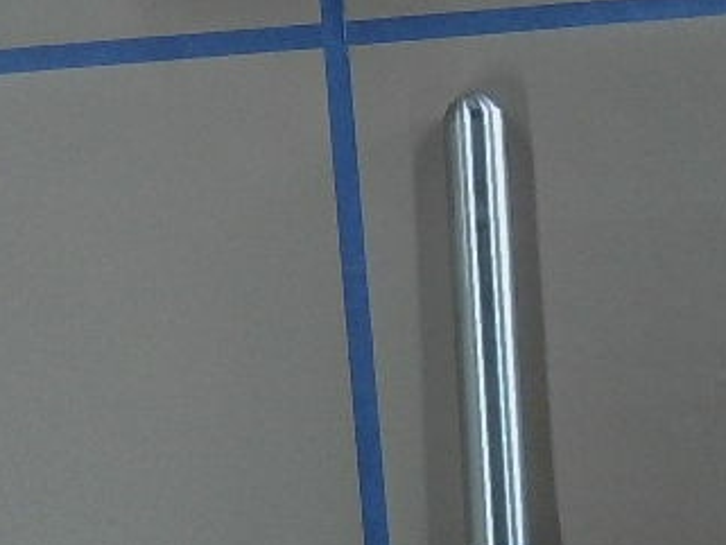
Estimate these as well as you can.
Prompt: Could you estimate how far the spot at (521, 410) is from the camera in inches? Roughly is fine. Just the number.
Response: 16

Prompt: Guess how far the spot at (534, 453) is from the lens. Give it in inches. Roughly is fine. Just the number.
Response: 16

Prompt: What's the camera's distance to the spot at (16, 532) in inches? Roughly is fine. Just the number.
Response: 16

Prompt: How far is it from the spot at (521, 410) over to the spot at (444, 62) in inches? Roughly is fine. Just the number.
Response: 5

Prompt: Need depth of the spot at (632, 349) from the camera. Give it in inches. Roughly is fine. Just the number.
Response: 16

